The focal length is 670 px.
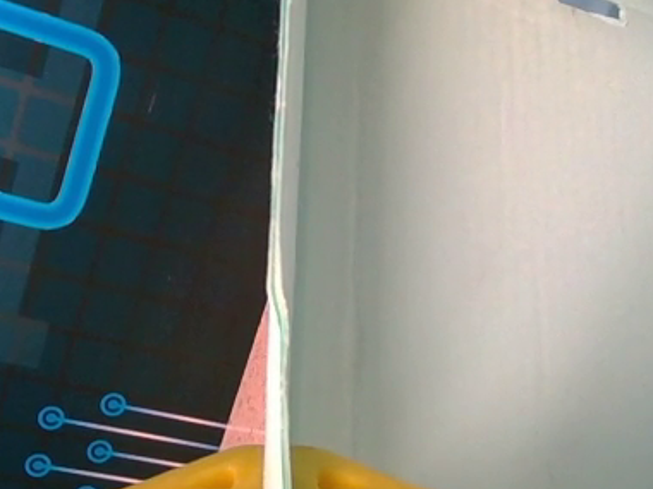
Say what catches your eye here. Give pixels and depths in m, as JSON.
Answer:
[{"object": "box", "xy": [492, 254], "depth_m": 0.130}, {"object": "blue-grey strip", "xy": [590, 2], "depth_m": 0.148}]

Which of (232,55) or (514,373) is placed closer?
(514,373)

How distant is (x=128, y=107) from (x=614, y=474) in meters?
0.37

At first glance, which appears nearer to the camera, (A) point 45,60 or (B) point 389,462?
(B) point 389,462

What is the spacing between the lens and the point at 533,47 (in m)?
0.14

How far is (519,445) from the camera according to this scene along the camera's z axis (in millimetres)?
127

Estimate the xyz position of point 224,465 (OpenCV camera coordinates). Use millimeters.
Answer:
(-13, 27, 82)

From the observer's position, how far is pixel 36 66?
404 mm

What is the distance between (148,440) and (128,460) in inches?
0.84

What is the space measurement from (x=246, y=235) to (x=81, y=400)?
16.4 cm

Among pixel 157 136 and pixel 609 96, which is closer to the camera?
pixel 609 96

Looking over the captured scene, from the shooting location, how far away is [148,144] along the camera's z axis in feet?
1.43

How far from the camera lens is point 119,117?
0.43m

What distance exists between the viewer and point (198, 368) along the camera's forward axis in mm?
480

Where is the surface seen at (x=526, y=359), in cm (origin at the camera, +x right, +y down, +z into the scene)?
(3.7, 2.2, 13.0)

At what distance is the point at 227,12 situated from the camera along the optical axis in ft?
1.43

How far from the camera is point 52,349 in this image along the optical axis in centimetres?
44.4

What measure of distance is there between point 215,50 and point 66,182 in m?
0.13
